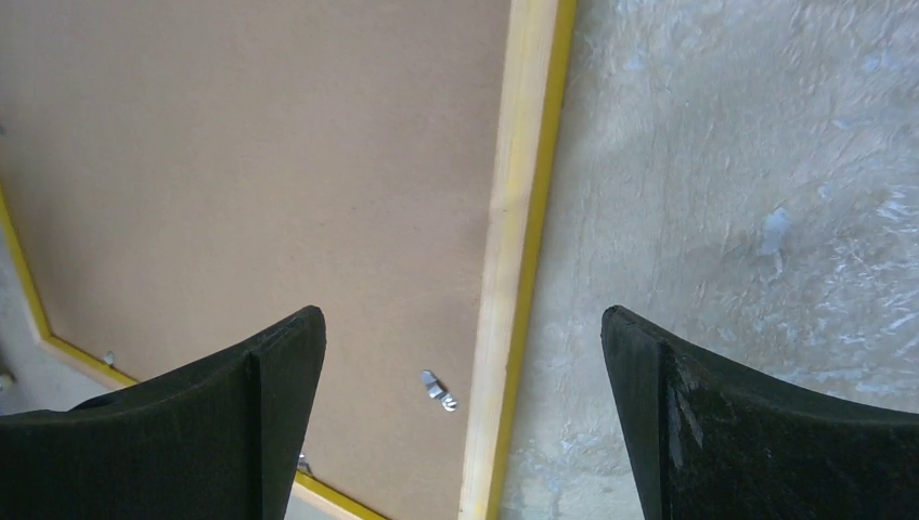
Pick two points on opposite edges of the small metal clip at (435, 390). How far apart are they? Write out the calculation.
True size ≈ 2.5 cm
Opposite edges: (421, 373), (454, 411)
Size in pixels = √((454 - 421)² + (411 - 373)²) = 50 px
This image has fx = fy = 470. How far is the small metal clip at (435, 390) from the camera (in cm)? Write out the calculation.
Distance from the camera = focal length × true size / size in pixels = 470 × 2.5 / 50 = 23.5 cm
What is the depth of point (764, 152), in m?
0.141
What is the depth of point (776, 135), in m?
0.138
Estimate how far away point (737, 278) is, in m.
0.156
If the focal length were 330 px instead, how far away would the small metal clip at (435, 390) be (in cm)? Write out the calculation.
Distance from the camera = focal length × true size / size in pixels = 330 × 2.5 / 50 = 16.5 cm
